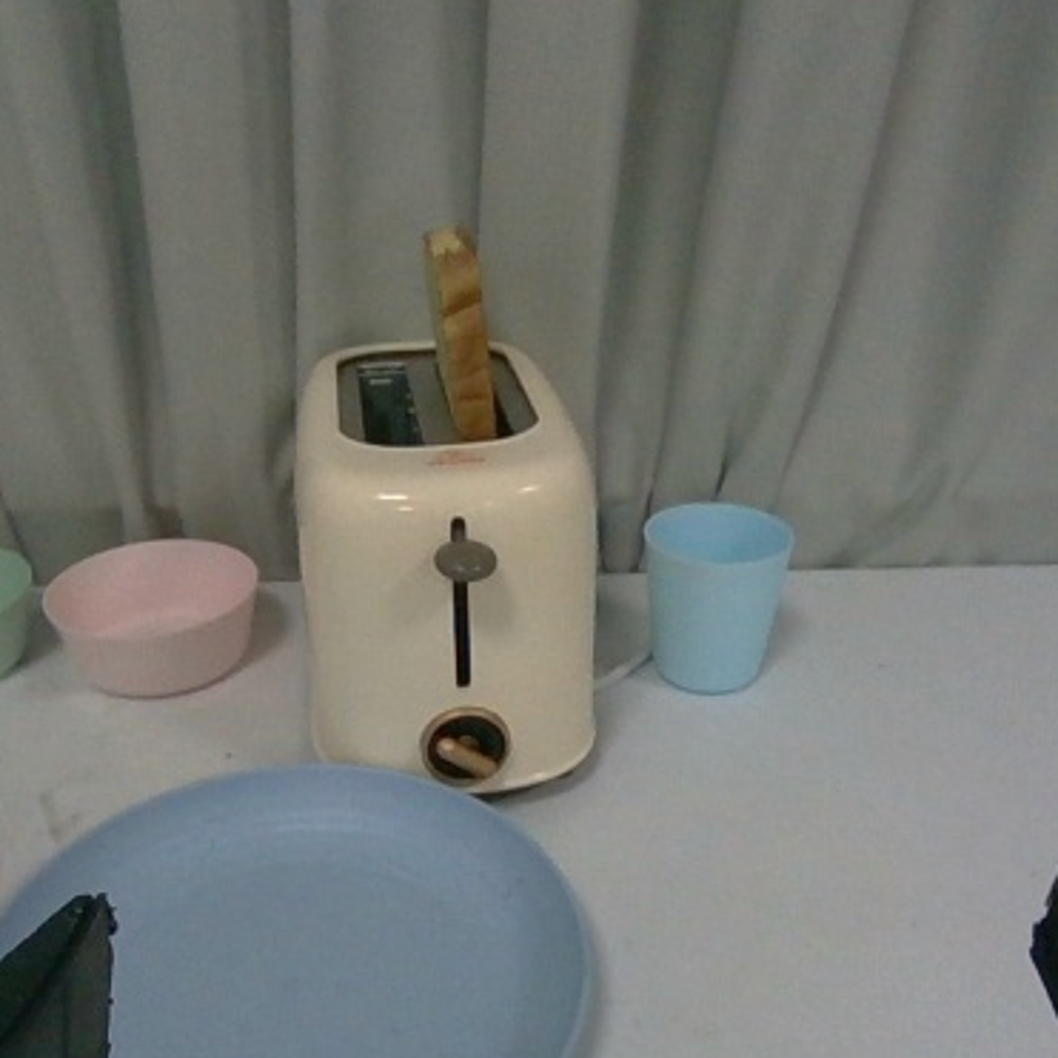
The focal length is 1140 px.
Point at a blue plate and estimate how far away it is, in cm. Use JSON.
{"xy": [352, 953], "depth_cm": 44.5}
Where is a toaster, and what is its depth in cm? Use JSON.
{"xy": [446, 548], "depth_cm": 45.0}
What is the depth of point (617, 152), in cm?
55.8
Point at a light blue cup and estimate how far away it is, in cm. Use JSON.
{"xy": [737, 583], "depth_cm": 56.6}
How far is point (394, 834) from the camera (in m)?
0.495
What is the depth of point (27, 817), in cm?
53.3
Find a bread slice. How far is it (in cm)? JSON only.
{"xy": [452, 263], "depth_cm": 49.9}
